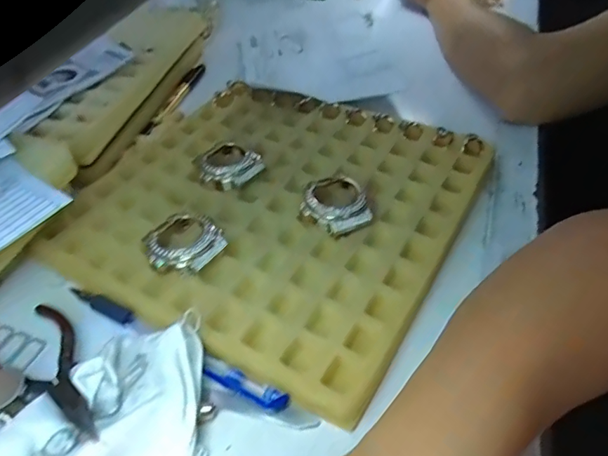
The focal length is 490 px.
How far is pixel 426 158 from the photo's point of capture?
14.68 inches

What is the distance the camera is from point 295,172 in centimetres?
37.1

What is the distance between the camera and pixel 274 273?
0.302 m

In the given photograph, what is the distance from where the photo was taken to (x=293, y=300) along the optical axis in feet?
0.936

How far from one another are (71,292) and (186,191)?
104mm

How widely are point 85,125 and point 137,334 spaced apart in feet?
0.628

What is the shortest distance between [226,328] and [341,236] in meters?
0.097

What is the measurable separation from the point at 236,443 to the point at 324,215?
5.76 inches

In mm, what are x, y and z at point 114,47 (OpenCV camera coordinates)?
(-181, -173, 465)

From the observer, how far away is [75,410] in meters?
0.235

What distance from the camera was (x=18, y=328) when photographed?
0.300 m

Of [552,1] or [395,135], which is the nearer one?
[395,135]

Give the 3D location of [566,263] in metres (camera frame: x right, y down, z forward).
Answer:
(0.147, 0.020, 0.271)

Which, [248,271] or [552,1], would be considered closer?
[248,271]

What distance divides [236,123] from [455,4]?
0.279m

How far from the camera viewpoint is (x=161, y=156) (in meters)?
0.398

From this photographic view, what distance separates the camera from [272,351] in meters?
0.261

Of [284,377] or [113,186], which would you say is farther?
[113,186]

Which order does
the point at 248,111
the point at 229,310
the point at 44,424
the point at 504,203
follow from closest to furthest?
1. the point at 44,424
2. the point at 229,310
3. the point at 504,203
4. the point at 248,111

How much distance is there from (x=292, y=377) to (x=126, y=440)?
0.084 m

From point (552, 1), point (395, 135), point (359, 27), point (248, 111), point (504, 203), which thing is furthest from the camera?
point (552, 1)

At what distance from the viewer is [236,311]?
0.282 metres

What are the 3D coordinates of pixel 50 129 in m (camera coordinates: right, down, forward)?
(-0.198, -0.077, 0.381)
